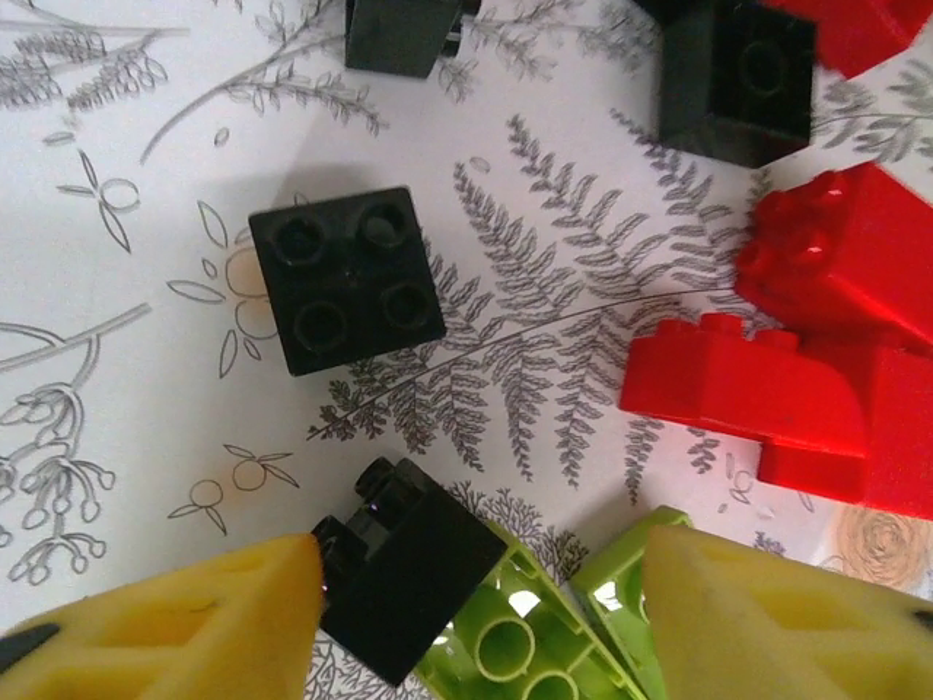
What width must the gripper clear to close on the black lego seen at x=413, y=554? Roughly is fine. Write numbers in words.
three centimetres
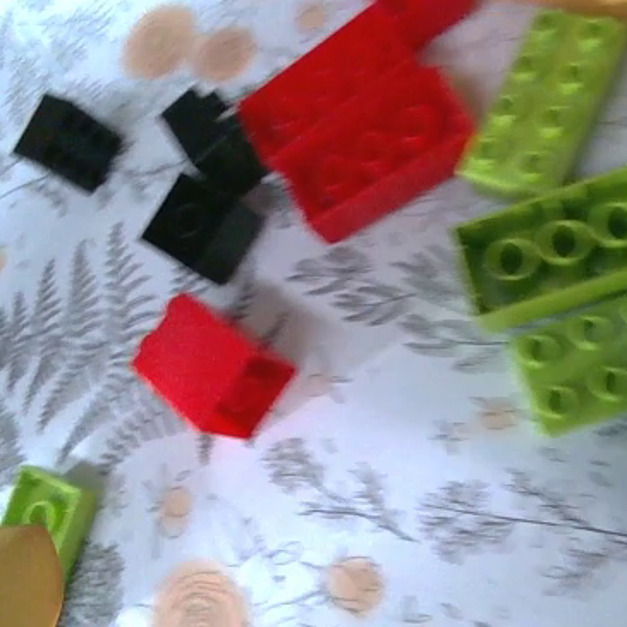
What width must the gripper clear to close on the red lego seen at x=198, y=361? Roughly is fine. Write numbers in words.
three centimetres
